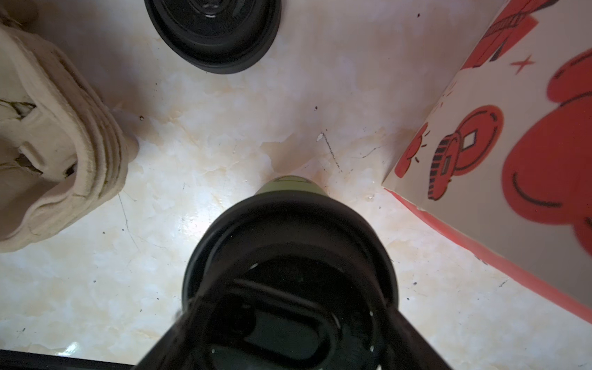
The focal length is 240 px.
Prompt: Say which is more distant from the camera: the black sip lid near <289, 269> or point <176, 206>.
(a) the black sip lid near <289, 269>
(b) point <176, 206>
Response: (b) point <176, 206>

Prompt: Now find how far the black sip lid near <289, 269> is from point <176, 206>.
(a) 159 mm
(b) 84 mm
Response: (a) 159 mm

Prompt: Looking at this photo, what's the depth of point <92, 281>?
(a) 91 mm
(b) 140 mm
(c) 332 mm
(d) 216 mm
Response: (d) 216 mm

